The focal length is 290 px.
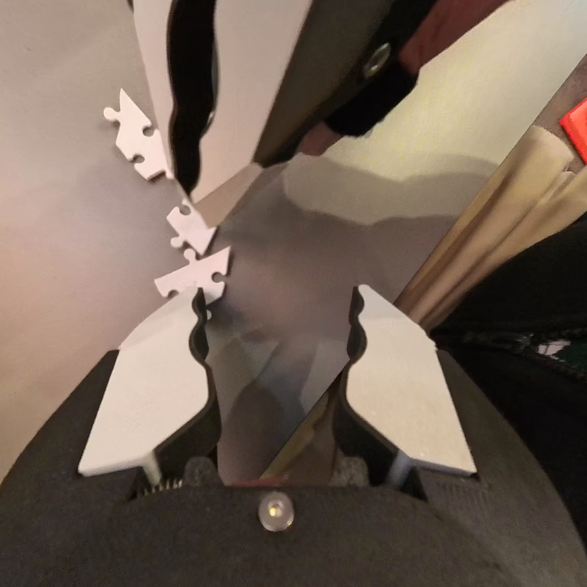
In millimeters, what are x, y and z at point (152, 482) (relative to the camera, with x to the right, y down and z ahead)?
(-31, 41, 59)

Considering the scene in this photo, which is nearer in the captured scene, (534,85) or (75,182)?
(75,182)

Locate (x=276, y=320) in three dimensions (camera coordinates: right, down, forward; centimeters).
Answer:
(-0.9, 1.5, 15.5)

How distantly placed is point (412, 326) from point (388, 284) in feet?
0.257

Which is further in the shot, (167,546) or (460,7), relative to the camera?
(460,7)

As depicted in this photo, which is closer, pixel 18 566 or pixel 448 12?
pixel 18 566

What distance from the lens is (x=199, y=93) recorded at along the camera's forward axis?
0.334ft

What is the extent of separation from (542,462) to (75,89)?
261 mm

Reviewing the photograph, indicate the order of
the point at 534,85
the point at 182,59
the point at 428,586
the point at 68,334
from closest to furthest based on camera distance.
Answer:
the point at 428,586 < the point at 182,59 < the point at 68,334 < the point at 534,85

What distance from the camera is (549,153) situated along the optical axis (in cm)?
22.8

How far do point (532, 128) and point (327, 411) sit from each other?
252mm

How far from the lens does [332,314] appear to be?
163mm

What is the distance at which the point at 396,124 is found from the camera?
188 mm

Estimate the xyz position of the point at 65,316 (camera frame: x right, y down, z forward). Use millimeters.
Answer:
(-107, 11, 129)

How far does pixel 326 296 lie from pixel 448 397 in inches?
3.74

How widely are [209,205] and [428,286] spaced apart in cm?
14.3

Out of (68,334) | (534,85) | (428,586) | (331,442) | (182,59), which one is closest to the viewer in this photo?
(428,586)

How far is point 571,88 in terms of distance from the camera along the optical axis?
1269 millimetres

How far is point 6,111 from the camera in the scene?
0.439ft

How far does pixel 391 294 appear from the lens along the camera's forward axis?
17.5 cm

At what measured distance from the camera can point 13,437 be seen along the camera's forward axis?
118 millimetres

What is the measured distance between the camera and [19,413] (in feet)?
0.393
